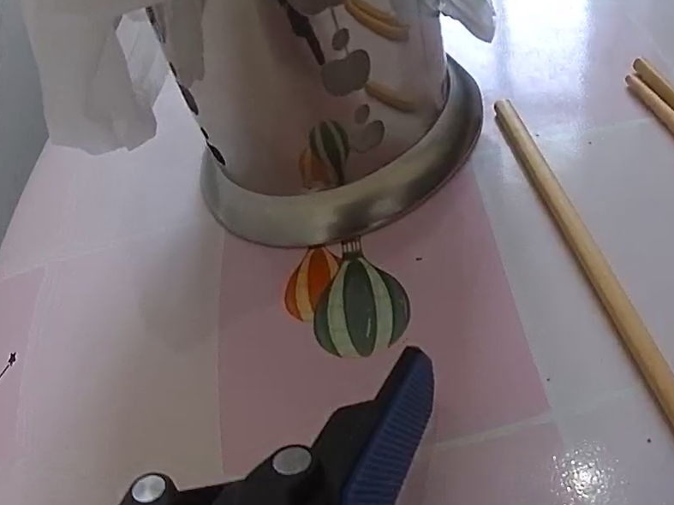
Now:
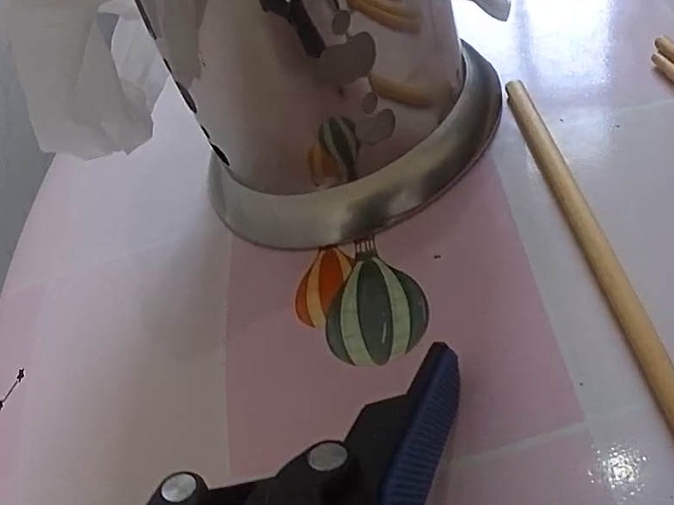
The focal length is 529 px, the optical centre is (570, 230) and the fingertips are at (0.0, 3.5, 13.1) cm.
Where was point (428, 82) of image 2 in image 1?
[416, 95]
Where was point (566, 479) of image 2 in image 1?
[535, 464]
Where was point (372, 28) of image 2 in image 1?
[369, 44]
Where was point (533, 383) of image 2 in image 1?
[505, 377]
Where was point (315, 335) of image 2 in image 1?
[304, 328]
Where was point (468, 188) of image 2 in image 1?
[448, 196]
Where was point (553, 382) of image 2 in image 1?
[524, 377]
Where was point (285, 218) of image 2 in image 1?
[275, 217]
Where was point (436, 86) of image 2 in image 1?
[422, 98]
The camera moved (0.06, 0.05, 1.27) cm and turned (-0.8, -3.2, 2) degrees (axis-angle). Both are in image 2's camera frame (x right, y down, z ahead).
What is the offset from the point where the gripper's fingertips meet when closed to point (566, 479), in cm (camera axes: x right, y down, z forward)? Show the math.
In image 1: (535, 464)
Lens distortion: significant, but it mostly cancels in the depth
Corrected for the turn = (535, 464) rotated by (0.8, 3.2, -2) degrees = (573, 455)
Shift in y = 455 - 479 = -24 px
Pixels from centre = 455 - 230 = 225 px
Depth = (focal length × move down - pixels from centre × move ahead) / shift = (529 × 0.05 - 225 × 1.27) / (-24) = (26.45 - 285.75) / (-24) = -259.3 / (-24) = 10.8 cm
Right of the camera ≈ -0.1 cm
Down from the camera ≈ 5.5 cm
Offset = (right, down, depth) - fingertips = (-0.1, 5.5, 10.8) - (0.0, 3.5, 13.1) = (-0.1, 2.0, -2.3) cm
If I closed now, would that point be between the fingertips? maybe
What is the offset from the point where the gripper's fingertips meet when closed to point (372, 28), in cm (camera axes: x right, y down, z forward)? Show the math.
In image 1: (369, 44)
Lens distortion: too large to triangulate
Depth by eye ≈ 12.1 cm
Right of the camera ≈ -5.0 cm
Down from the camera ≈ -5.2 cm
Offset = (right, down, depth) - fingertips = (-5.0, -5.2, 12.1) - (0.0, 3.5, 13.1) = (-5.0, -8.7, -1.0) cm
If I closed now, would that point be between the fingertips? no
